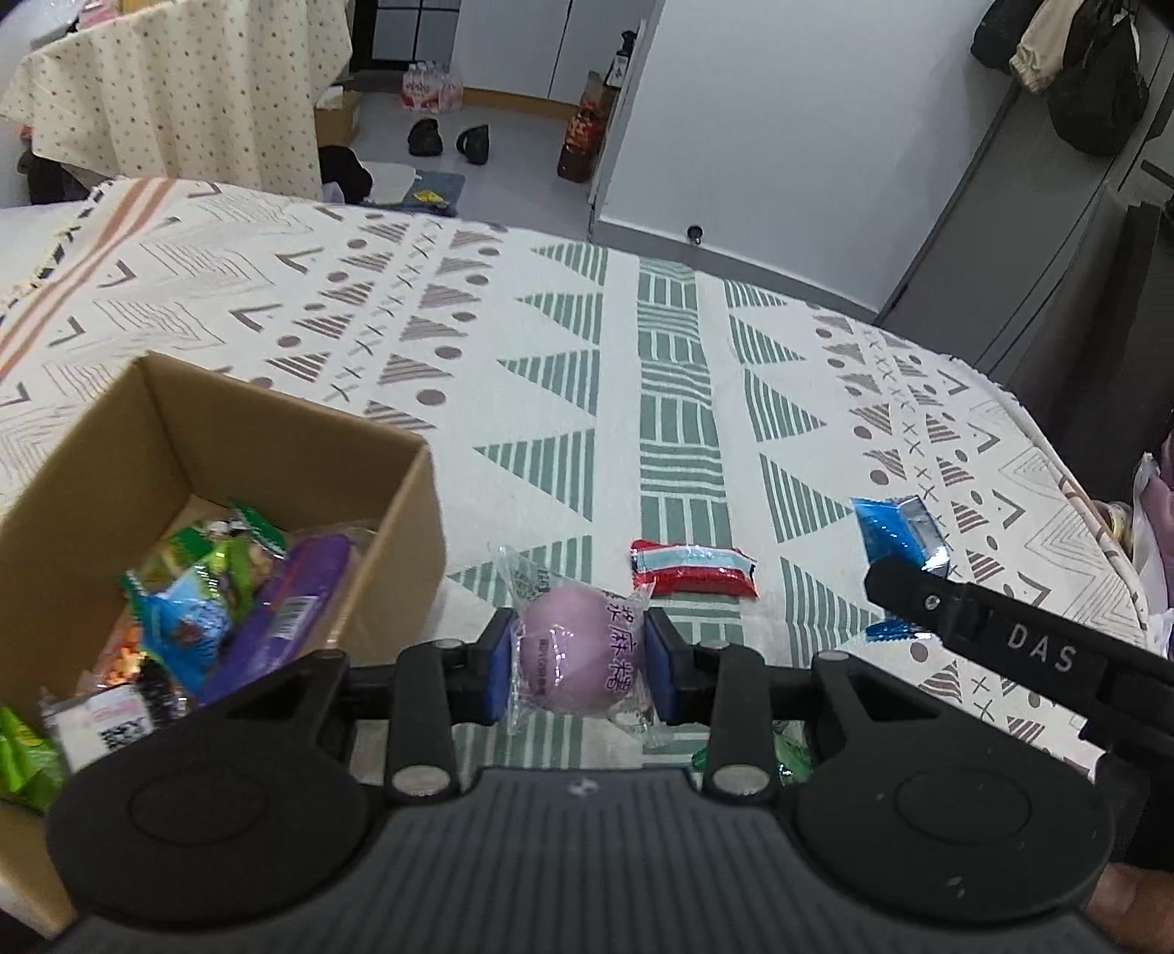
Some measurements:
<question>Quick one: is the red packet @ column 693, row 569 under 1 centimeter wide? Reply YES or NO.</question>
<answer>NO.</answer>
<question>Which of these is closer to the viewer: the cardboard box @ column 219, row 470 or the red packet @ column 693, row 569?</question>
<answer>That would be the cardboard box.</answer>
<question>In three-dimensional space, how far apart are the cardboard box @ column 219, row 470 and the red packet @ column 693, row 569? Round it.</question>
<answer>Somewhere around 25 centimeters.</answer>
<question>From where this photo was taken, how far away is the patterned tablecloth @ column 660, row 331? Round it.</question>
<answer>About 43 centimeters.</answer>
